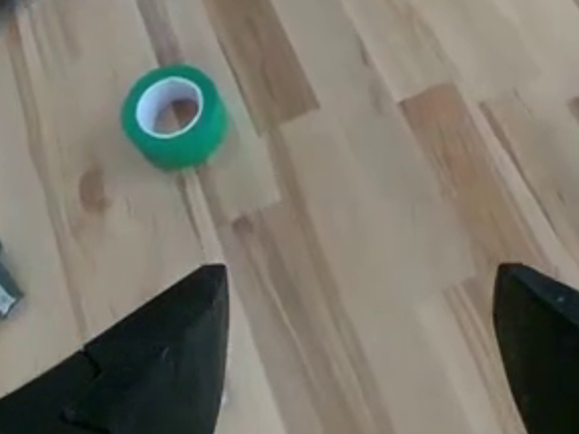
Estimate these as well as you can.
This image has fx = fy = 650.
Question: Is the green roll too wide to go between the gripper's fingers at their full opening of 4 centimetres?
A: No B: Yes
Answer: B

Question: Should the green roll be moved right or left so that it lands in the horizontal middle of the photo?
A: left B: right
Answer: B

